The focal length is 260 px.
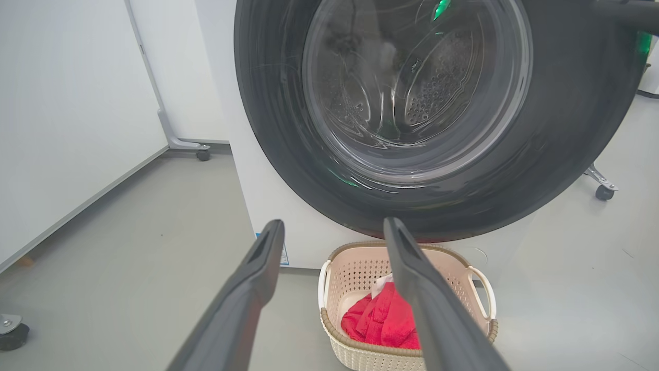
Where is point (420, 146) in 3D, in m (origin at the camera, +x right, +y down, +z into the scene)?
(0.150, -0.064, 0.424)

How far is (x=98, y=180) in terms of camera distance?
0.722 m

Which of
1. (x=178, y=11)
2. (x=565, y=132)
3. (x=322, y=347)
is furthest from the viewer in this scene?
(x=178, y=11)

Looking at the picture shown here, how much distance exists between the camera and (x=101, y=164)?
0.726 m

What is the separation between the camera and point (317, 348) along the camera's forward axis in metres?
0.464

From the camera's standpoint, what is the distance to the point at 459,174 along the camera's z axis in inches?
14.58

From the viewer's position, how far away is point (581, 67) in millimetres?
267

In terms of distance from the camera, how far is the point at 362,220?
0.433m

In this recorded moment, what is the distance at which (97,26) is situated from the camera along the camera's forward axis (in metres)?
0.662

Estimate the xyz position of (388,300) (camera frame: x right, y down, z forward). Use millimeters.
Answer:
(104, 201, 453)

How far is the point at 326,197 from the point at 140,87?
2.741 feet

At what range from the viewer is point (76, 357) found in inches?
17.58

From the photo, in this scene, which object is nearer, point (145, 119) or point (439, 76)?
point (439, 76)

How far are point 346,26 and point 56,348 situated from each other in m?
0.767

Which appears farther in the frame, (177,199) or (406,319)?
(177,199)

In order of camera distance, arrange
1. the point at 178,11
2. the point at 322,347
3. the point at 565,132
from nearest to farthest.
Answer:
the point at 565,132 → the point at 322,347 → the point at 178,11

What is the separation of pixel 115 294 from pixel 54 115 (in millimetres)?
452

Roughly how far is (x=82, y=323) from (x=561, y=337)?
0.939m

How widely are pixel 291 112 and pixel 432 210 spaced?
0.263m

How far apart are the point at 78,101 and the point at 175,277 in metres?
0.527

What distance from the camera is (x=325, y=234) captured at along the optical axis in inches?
20.40

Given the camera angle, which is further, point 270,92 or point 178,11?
point 178,11

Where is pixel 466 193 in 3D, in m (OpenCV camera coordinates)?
(0.201, 0.012, 0.375)
